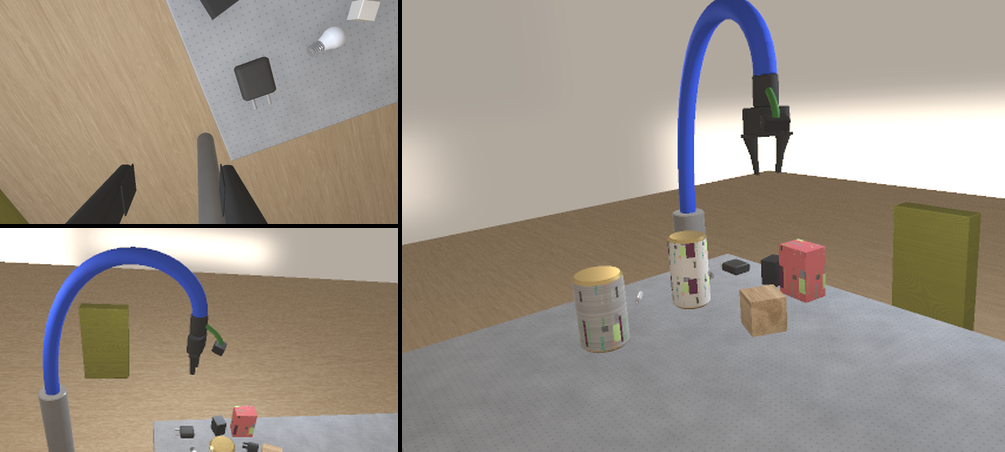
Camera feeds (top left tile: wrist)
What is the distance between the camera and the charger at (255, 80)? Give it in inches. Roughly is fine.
Somewhere near 10 inches.
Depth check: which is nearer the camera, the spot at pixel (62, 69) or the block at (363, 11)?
The block at (363, 11) is nearer the lens.
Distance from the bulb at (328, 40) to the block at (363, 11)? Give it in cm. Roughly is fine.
That's roughly 5 centimeters.
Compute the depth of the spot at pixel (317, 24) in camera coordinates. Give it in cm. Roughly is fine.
Roughly 26 centimeters from the viewpoint.
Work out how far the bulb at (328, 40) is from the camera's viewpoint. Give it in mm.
About 245 millimeters.
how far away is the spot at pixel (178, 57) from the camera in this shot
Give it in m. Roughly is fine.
1.06 meters from the camera.
